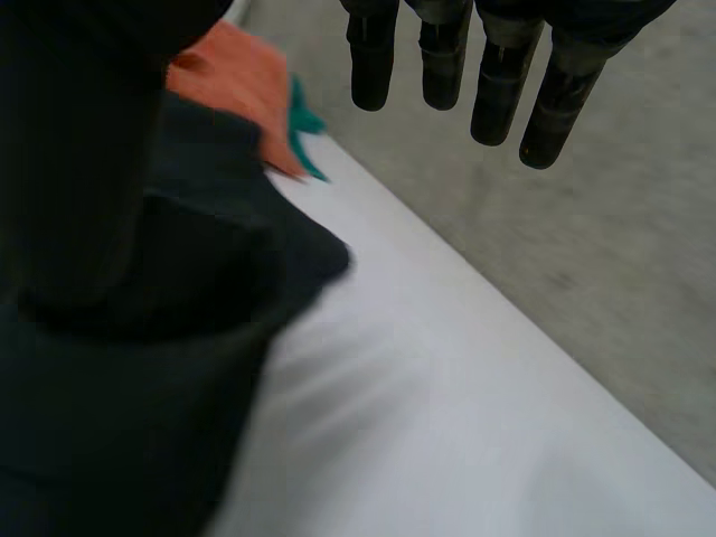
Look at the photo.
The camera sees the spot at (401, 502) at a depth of 25.7 cm.
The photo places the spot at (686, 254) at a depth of 52.7 cm.
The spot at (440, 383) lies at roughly 37.4 cm from the camera.
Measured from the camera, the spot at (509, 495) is 31.3 cm away.
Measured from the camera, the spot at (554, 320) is 62.0 cm away.
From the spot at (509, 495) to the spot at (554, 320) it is 36.2 cm.
